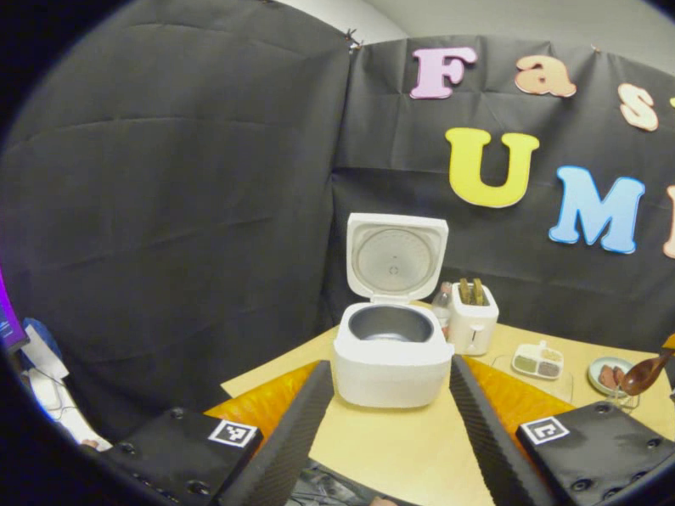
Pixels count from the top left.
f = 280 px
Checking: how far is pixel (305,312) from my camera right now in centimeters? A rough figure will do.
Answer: Around 130 centimetres.
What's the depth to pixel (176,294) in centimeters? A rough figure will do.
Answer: Around 81 centimetres.
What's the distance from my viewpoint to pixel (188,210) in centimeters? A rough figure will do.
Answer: Around 80 centimetres.
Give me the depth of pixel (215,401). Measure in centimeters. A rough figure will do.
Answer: Around 95 centimetres.
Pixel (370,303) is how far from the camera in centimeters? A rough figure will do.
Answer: Around 75 centimetres.
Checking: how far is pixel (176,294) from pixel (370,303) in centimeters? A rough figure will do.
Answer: Around 66 centimetres.
